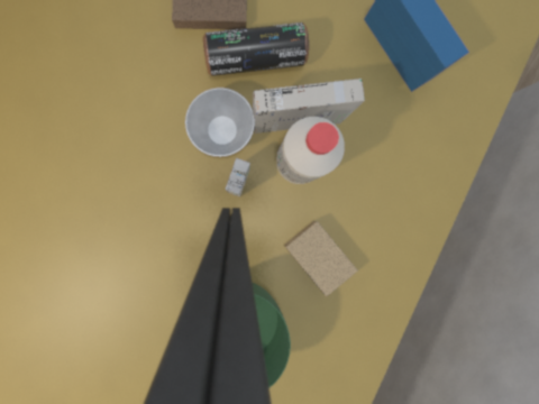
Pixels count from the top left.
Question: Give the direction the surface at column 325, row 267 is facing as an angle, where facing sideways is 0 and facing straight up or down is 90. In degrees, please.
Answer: Approx. 90 deg

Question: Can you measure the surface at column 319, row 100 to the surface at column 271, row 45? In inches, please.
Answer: Approx. 4 in

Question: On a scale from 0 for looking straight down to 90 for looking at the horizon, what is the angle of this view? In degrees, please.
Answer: Approx. 5 deg

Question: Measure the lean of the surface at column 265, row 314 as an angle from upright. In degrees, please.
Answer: Approx. 90 deg

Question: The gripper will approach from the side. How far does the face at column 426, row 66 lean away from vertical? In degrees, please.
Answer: Approx. 0 deg

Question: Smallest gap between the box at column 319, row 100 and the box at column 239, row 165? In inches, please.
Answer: Approx. 2 in

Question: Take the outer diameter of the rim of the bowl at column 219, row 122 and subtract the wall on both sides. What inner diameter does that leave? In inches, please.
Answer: Approx. 3 in

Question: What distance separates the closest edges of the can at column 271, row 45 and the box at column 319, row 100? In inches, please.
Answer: Approx. 2 in

